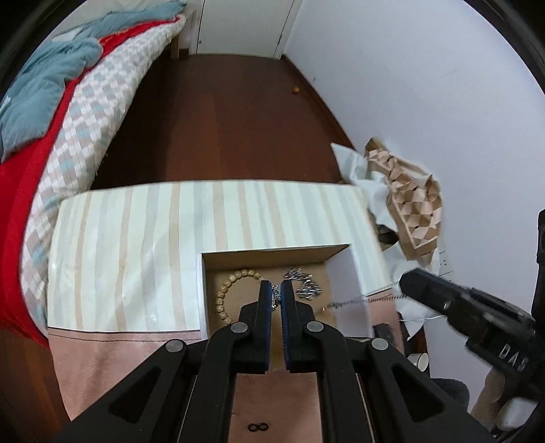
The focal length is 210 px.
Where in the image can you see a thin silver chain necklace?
[361,300]

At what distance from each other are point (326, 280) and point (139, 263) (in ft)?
0.817

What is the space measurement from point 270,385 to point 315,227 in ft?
0.761

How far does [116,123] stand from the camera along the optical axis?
1.100ft

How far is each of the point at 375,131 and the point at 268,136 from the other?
55.4 centimetres

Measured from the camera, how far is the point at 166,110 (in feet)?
2.988

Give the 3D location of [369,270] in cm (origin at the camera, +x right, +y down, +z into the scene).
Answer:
(15.4, 6.2, 31.0)

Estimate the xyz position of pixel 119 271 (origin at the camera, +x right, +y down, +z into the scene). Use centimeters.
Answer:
(-19.6, 5.0, 20.8)

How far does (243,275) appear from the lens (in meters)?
0.248

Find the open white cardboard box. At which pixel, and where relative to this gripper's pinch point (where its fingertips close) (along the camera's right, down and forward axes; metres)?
(351, 273), offset (0.092, 0.014, 0.102)

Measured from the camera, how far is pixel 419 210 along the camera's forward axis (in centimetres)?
61.3

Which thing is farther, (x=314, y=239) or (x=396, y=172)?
(x=396, y=172)

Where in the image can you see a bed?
(51, 136)

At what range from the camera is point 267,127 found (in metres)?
1.040

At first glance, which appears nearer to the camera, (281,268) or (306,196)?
(281,268)

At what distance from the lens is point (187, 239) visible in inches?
9.93

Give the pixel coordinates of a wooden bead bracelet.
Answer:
[235, 290]

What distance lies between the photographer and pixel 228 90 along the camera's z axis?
3.671ft

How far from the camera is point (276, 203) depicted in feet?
1.026

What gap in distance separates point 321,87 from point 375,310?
146.5 cm

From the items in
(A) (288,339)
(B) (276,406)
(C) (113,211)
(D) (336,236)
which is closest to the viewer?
(A) (288,339)
